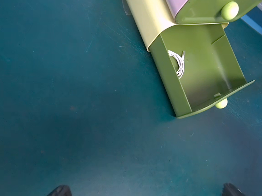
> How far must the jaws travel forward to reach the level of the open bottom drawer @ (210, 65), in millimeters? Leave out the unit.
276
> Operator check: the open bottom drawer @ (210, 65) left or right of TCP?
right
